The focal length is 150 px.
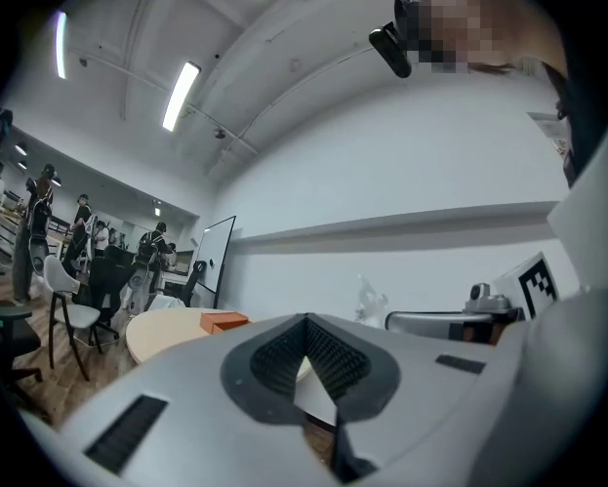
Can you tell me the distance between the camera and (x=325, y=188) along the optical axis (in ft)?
3.509

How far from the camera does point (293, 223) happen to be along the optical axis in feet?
3.795

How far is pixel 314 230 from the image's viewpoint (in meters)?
1.103

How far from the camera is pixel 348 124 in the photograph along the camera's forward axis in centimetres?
114.2

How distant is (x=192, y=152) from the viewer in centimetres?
238.5

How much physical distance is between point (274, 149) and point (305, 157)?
32.86 inches

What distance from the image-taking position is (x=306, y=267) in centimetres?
114.5

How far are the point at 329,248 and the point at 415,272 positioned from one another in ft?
1.923

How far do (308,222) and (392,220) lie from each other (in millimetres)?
558

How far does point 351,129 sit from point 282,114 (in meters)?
1.109

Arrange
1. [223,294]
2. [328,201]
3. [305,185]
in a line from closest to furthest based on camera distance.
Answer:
[328,201]
[305,185]
[223,294]

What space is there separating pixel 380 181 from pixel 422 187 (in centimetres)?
25.4

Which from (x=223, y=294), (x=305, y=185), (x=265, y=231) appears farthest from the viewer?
(x=223, y=294)

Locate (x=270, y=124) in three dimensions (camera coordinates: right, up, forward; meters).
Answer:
(-0.472, 1.701, 1.739)

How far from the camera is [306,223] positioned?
3.502ft

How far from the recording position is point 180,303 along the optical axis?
1316mm

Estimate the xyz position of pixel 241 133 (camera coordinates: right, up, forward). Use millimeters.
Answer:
(-920, 1630, 1778)

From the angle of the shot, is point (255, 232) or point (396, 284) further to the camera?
point (255, 232)

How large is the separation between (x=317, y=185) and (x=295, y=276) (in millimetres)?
759

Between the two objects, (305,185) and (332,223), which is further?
(305,185)

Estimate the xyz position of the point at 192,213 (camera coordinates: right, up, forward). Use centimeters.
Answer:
(-240.2, 65.5, 271.1)

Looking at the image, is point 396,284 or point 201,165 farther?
point 201,165

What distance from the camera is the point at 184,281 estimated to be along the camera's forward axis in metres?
2.123
